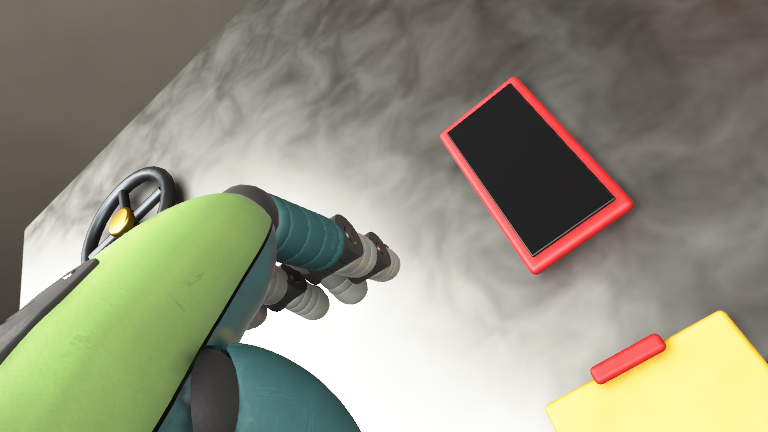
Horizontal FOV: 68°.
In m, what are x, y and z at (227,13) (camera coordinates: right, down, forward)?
(-0.442, -0.572, 1.622)

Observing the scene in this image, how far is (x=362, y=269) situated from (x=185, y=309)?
0.102 m

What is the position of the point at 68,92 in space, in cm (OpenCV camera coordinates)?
(-87.4, -34.2, 159.1)

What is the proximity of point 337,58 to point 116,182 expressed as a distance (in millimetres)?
359

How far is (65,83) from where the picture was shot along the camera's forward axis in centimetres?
157.3

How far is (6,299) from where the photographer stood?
1.943 m

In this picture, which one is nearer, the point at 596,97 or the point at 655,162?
the point at 655,162

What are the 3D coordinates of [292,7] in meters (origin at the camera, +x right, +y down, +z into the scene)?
(-0.110, -0.250, 0.689)

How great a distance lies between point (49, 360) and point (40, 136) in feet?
6.017

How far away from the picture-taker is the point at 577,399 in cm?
30.2

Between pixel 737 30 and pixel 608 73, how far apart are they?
0.077 m

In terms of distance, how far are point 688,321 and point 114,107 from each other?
1703 mm

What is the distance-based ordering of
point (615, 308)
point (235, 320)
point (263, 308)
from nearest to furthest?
point (235, 320)
point (263, 308)
point (615, 308)

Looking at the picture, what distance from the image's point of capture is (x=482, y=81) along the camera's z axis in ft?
1.497

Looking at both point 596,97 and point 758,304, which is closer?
point 758,304

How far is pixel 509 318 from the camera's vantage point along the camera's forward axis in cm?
35.3

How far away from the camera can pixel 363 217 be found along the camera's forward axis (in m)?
0.463

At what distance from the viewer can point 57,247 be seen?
75.8 cm

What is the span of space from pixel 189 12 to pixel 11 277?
3.541 ft

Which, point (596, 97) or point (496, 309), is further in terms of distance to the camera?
point (596, 97)

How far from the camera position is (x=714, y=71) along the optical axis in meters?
0.350

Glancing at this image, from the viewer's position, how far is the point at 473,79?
18.23 inches

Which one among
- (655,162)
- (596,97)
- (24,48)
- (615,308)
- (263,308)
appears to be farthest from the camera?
(24,48)
